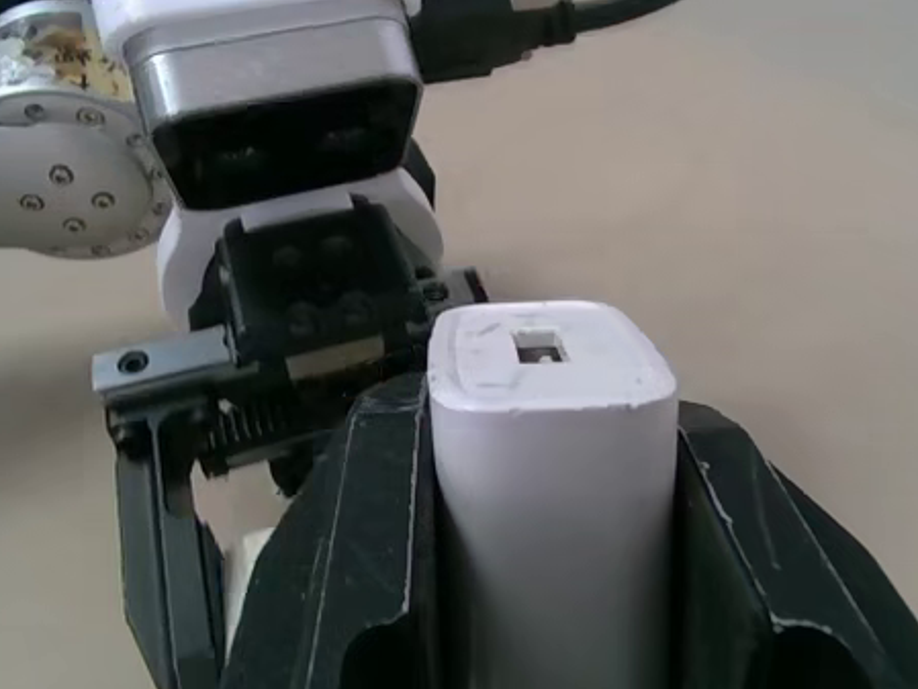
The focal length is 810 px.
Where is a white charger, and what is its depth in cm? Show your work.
Pixel: (551, 497)
Edges: (456, 539), (669, 539)
Apparent size = 669 - 456 = 213 px
Physical size ≈ 1.9 cm
Depth = focal length * physical size / apparent size = 810 * 1.9 / 213 = 7.2 cm
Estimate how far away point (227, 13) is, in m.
0.110
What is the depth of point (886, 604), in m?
0.061
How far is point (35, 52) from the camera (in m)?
0.214
